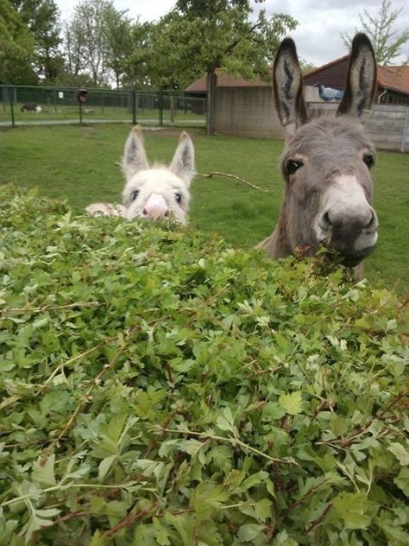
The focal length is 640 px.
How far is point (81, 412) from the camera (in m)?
0.918
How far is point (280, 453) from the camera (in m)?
0.887
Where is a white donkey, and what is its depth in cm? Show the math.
Location: (153, 183)
Opposite edges: (91, 214), (193, 151)
Size in the image = √((193 − 91)² + (214 − 151)²) = 120 px
True size ≈ 42.0 cm
Depth = focal length × true size ÷ size in the image = 640 × 42.0 ÷ 120 = 224.0 cm
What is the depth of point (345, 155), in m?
1.606
